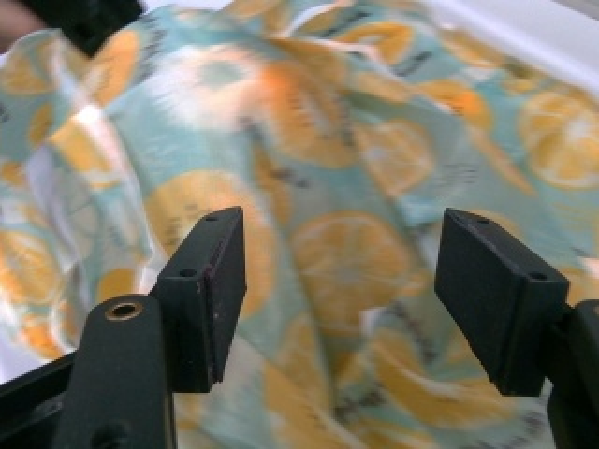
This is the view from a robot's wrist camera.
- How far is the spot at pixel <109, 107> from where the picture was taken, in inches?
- Around 6.5 in.
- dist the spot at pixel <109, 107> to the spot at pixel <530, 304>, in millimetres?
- I'd say 164 mm.
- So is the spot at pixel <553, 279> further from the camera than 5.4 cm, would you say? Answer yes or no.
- yes
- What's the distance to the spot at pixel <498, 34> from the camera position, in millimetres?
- 284 mm.
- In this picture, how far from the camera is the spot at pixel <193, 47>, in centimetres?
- 17.1 cm or so.
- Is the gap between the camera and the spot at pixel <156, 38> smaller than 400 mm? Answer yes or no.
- yes
